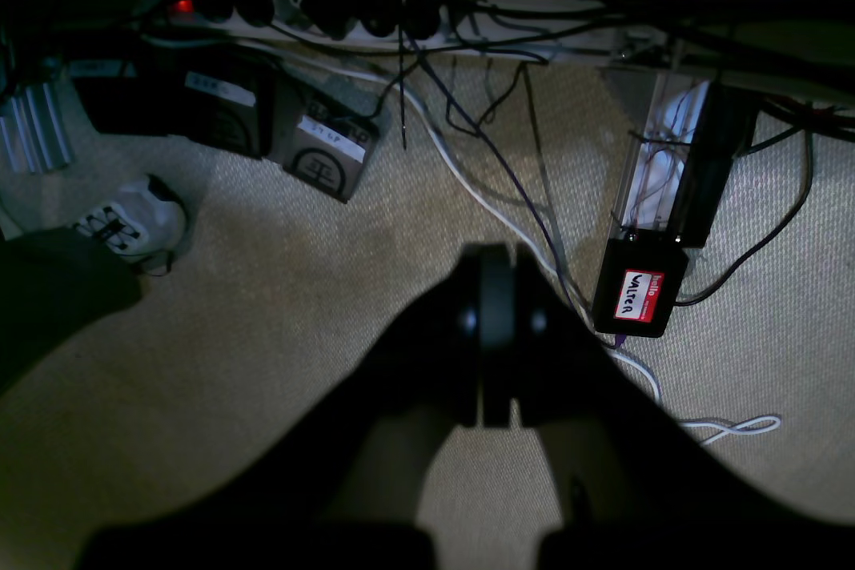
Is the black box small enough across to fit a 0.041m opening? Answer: no
